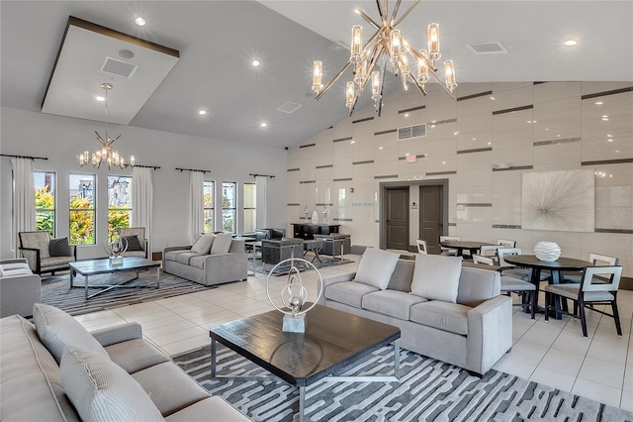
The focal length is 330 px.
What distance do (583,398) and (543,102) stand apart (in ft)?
19.4

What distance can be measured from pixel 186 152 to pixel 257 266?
12.7 ft

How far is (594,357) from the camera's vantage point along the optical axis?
3.16 metres

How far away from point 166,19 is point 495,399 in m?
5.85

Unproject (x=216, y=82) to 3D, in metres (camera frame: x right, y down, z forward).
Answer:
(-2.05, -2.61, 6.77)

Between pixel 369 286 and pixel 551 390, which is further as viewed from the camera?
pixel 369 286

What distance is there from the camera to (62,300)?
4938 millimetres

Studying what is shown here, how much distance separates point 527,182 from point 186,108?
7497 millimetres

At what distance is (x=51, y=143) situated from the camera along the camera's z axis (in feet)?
23.1

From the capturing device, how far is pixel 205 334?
3711 mm

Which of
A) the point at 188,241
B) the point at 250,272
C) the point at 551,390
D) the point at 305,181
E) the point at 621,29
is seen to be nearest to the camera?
the point at 551,390

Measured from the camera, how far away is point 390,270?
12.7 feet

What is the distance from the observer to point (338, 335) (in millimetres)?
2500

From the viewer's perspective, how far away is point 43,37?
4703 millimetres

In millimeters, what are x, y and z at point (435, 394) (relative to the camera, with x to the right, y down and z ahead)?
(904, 1391, 2518)

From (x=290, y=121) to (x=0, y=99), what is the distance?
6092 millimetres

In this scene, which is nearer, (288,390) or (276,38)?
(288,390)

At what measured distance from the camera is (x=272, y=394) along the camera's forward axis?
252 centimetres

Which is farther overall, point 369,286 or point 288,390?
point 369,286

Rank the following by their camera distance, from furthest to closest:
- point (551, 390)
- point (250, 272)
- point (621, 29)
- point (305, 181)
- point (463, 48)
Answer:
1. point (305, 181)
2. point (250, 272)
3. point (463, 48)
4. point (621, 29)
5. point (551, 390)

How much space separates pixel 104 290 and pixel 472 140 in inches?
308

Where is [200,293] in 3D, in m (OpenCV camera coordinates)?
(-1.89, 1.34, 5.39)

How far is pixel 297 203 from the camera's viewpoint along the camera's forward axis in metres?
11.4
